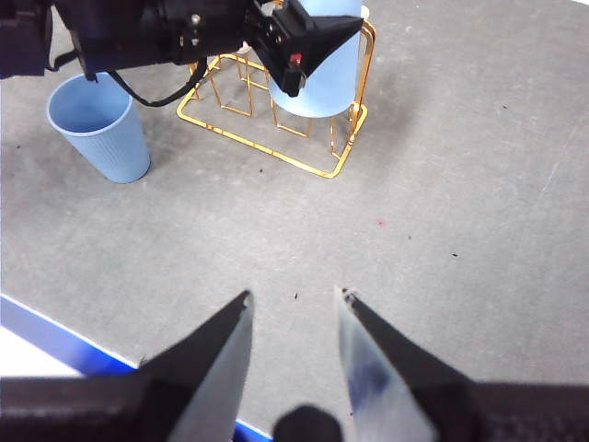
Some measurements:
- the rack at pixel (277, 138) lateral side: Left.
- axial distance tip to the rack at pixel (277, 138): 419 mm.
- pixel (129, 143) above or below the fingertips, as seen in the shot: Above.
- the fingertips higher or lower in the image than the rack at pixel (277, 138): Lower.
